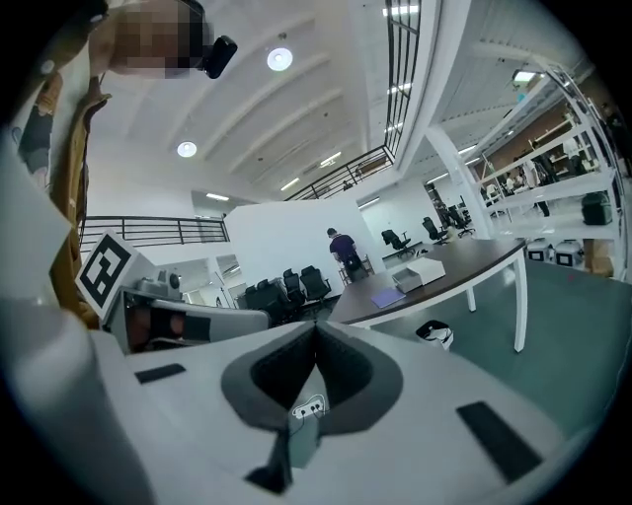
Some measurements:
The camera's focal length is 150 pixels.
Q: Is it the surface at (445,186) or the surface at (270,209) that's farther from the camera? Answer in a sentence.
A: When the surface at (445,186) and the surface at (270,209) are compared by camera distance, the farther is the surface at (445,186).
Q: So how far away from us is the surface at (231,175) in this picture in meters? No need to be exact. Answer in a sentence.
A: The photo places the surface at (231,175) at a depth of 6.1 metres.
Q: Of the surface at (244,184) and the surface at (383,189), which sits deeper in the scene? Answer in a sentence.
A: Between the surface at (244,184) and the surface at (383,189), the object deeper in the scene is the surface at (244,184).
